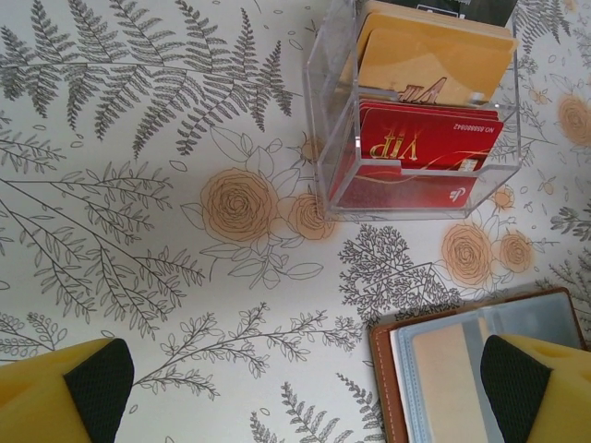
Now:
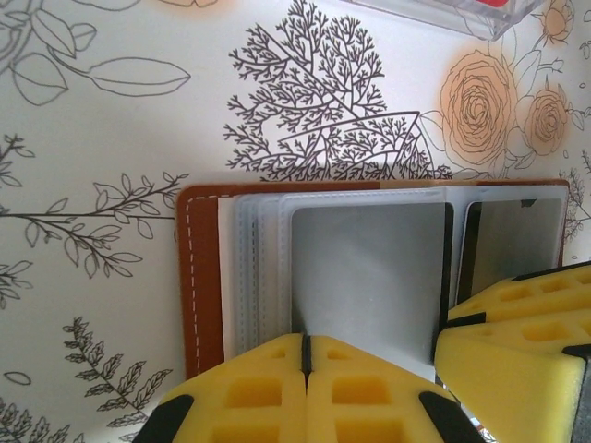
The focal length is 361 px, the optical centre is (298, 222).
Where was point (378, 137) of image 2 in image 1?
[411, 279]
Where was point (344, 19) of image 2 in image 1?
[385, 227]
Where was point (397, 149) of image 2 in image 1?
[423, 284]
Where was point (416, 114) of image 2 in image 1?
[430, 264]
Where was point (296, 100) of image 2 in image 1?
[368, 268]
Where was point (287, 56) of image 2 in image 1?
[362, 250]
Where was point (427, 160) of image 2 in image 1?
[442, 286]
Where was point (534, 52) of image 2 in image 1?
[493, 217]
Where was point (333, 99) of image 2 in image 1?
[386, 264]
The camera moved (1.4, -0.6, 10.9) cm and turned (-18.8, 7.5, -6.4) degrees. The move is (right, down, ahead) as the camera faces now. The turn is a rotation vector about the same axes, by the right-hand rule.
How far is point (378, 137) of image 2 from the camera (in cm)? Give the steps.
In image 1: (411, 279)
Lens distortion: small
With the camera's turn undone = (411, 279) rotated by (18.8, -7.5, 6.4) degrees = (360, 169)
Disparity in y = 169 - 137 = 32 px
Pixels from centre = 169 - 222 = -53 px
Depth = (focal length × move down - pixels from centre × move ahead) / disparity = (361 × (-0.6) - (-53) × 10.9) / 32 = (-216.6 - (-577.7)) / 32 = 361.1 / 32 = 11.3 cm
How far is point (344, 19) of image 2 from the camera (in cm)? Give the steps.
In image 1: (385, 227)
Lens distortion: small
With the camera's turn undone = (385, 227) rotated by (18.8, -7.5, 6.4) degrees = (344, 114)
Disparity in y = 114 - 19 = 95 px
Pixels from centre = 114 - 222 = -108 px
Depth = (focal length × move down - pixels from centre × move ahead) / disparity = (361 × (-0.6) - (-108) × 10.9) / 95 = (-216.6 - (-1177.2)) / 95 = 960.6 / 95 = 10.1 cm
